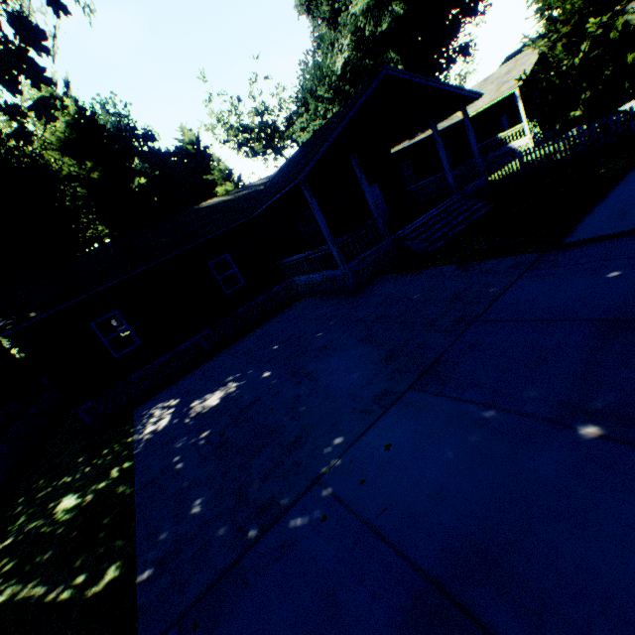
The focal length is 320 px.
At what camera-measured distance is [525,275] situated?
23.0 feet

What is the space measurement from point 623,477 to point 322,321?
8525 mm

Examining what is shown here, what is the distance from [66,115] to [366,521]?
3882 cm

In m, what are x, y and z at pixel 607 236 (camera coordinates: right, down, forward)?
(6.06, -1.69, 6.63)

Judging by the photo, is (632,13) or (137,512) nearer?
(137,512)

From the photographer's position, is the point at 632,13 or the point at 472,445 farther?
the point at 632,13

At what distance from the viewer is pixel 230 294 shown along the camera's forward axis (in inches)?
572

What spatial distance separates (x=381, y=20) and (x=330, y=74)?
22.4 feet

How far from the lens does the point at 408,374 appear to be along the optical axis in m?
5.77

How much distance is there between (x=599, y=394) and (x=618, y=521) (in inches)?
58.7

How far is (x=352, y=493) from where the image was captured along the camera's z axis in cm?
400

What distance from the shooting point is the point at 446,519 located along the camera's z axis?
124 inches

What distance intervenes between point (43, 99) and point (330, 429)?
16.5 m

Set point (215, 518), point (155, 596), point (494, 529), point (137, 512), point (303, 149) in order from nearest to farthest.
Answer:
point (494, 529) < point (155, 596) < point (215, 518) < point (137, 512) < point (303, 149)

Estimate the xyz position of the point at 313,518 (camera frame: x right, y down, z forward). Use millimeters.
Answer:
(-56, 2504, 3957)

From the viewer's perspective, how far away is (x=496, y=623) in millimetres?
2348

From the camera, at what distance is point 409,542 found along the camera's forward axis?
312 cm

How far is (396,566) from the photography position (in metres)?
2.99

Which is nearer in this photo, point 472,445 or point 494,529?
point 494,529

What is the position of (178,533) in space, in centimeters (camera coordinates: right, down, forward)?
(-215, 332, 489)

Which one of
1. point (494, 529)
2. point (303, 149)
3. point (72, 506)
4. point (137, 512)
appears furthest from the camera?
point (303, 149)

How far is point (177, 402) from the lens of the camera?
10508 mm

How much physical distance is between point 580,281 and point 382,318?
4219mm
